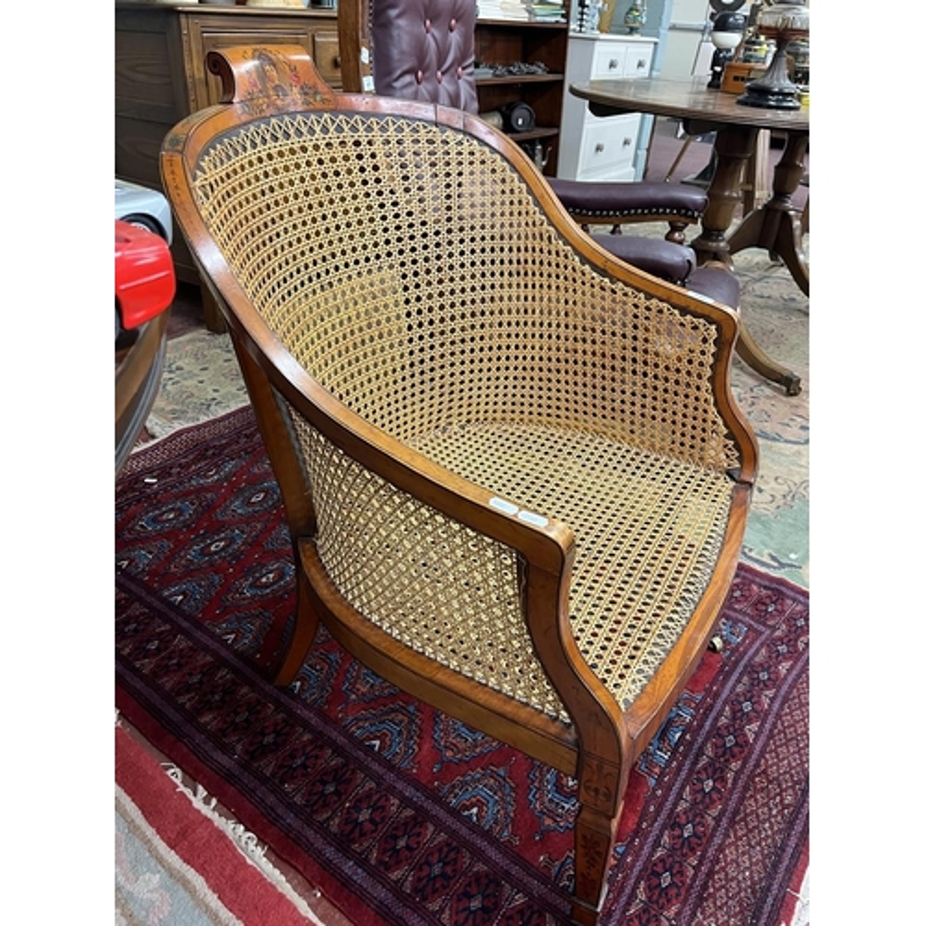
1. Find the depth of the white sideboard at <602, 132>.
5.02 metres
2. Find the depth of the chair arm at <628, 200>.
2.70 metres
3. Find the depth of pixel <437, 334>.
2.08 metres
4. Find the depth of pixel <504, 521>.
1.58 metres
5. Find the depth of pixel <562, 452>.
2.07 metres
6. Find the depth of pixel <350, 175>.
1.94 metres
7. What's the 3D distance the chair arm at <628, 200> to the white sideboard at <602, 132>?
2.50 metres
